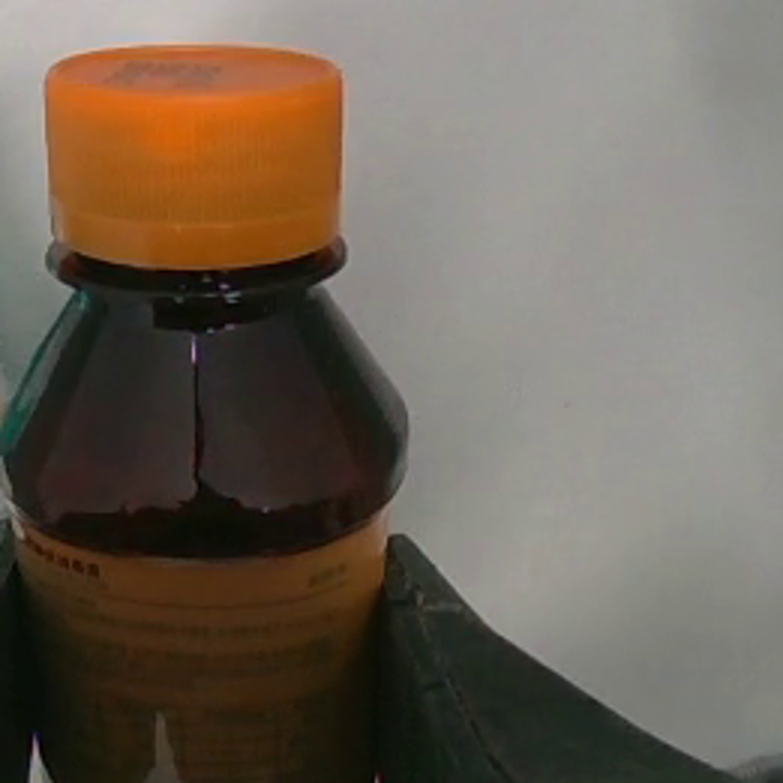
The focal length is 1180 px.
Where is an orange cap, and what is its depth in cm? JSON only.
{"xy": [193, 154], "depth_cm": 9.9}
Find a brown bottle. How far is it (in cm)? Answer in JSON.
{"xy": [208, 424], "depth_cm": 10.7}
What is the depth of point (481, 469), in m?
0.19
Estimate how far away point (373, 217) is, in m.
0.18
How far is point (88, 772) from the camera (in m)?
0.12
